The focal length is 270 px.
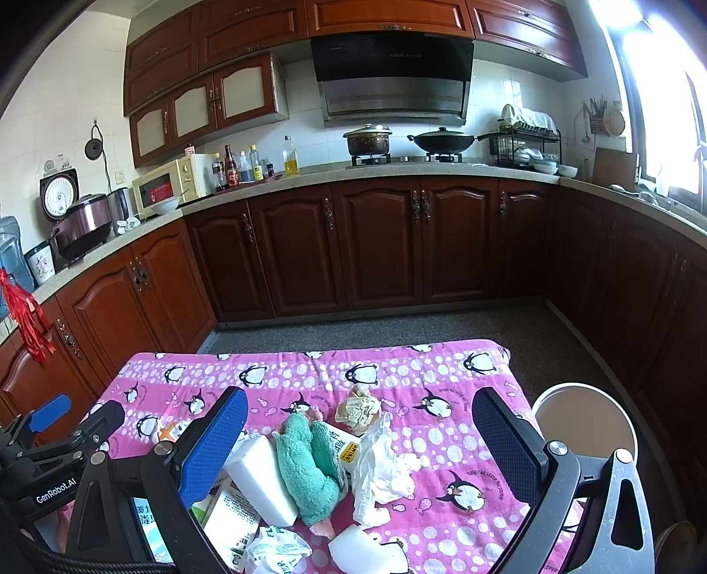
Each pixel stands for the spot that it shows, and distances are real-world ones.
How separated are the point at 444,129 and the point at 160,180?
167.7 centimetres

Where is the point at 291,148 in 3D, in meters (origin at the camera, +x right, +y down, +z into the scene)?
(-0.377, -0.971, 1.351)

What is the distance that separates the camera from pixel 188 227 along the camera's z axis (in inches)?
47.01

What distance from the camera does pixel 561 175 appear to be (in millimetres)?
1124

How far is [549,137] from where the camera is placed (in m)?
1.185

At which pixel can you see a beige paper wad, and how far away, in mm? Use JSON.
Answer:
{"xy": [358, 408], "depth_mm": 327}

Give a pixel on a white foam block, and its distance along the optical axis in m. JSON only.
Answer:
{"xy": [261, 478], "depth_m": 0.214}

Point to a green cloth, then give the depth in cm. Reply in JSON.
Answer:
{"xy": [309, 468], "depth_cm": 23.6}

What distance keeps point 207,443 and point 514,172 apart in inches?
57.45

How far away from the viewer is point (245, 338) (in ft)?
4.793

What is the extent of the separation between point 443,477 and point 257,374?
1.121ft

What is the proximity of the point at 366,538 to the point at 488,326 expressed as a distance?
1365 millimetres

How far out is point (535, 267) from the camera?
4.311ft

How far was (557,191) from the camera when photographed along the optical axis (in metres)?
1.051

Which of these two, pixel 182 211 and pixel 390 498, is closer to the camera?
pixel 390 498

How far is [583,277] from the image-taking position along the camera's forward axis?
100.7 cm

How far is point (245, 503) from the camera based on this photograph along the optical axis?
222mm

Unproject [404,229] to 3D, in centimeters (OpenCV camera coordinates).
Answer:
(23.1, -40.0, 123.1)

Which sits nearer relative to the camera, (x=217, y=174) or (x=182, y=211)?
(x=182, y=211)
